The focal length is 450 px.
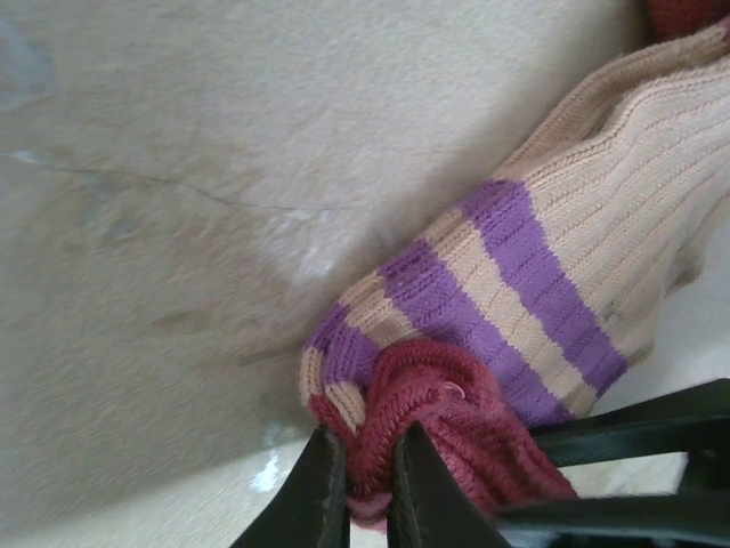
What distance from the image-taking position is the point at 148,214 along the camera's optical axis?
6.9 cm

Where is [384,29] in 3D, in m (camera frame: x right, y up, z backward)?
(0.004, 0.042, -0.077)

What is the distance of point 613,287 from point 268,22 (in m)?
0.104

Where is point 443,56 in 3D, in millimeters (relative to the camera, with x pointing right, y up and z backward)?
(16, 40, -83)

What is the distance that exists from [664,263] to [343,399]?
0.104 metres

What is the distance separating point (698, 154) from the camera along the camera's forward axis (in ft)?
0.370

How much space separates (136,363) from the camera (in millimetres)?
76

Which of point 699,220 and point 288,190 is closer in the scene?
point 288,190

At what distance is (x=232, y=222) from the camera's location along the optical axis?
0.249 ft

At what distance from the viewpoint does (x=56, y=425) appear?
0.074m

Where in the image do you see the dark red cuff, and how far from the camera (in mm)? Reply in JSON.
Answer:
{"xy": [449, 400], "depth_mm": 88}

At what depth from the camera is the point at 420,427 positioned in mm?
79

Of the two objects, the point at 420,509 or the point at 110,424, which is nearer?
the point at 420,509

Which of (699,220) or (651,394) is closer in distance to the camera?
(699,220)

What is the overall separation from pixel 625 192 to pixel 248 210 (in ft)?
0.291

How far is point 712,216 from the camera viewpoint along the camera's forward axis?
13.4 cm

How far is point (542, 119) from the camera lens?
100 mm

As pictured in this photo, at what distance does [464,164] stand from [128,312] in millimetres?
70
